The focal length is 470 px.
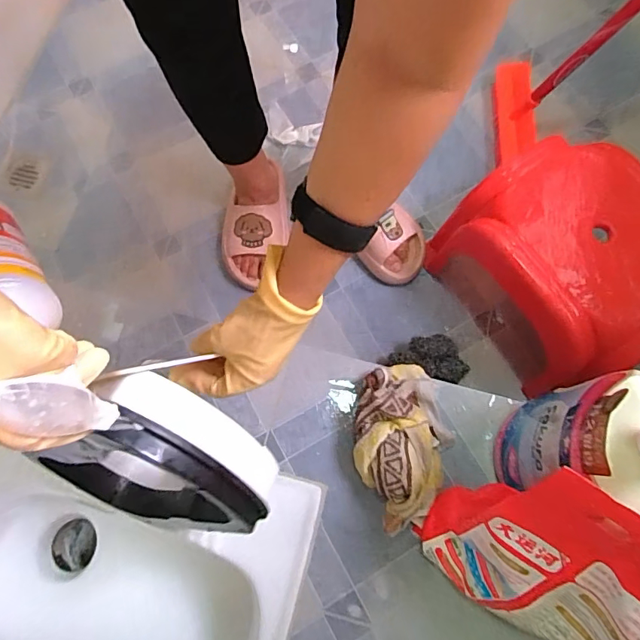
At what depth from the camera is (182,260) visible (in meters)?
0.879

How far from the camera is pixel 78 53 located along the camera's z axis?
103.3 centimetres

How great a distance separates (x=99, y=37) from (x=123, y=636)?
1.166 meters

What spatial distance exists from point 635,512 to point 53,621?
2.576 ft

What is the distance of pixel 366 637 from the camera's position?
21.99 inches

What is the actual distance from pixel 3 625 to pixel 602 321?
92.4 cm

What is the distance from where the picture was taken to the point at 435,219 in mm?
889

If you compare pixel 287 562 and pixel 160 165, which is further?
pixel 160 165

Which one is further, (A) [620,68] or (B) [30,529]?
(A) [620,68]

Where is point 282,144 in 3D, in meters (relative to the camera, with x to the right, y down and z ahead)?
(-0.074, -0.352, 0.932)

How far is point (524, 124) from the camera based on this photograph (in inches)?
33.78

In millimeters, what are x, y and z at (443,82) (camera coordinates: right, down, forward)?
(69, -133, 257)

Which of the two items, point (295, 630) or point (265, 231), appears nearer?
point (295, 630)

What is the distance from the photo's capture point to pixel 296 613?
1.860ft

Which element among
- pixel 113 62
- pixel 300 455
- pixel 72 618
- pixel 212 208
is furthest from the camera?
pixel 113 62

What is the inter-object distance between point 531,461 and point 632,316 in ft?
0.886

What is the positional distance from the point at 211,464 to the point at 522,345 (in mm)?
598

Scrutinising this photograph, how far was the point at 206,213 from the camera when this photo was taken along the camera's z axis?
2.962 ft

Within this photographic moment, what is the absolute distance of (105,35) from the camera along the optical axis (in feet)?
3.401

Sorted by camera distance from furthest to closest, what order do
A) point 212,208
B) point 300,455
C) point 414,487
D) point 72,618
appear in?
point 212,208 > point 72,618 > point 300,455 > point 414,487

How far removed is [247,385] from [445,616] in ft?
1.298

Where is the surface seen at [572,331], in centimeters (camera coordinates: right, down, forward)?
(33.0, 1.5, 60.4)

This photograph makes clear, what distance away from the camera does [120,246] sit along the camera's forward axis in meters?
0.881
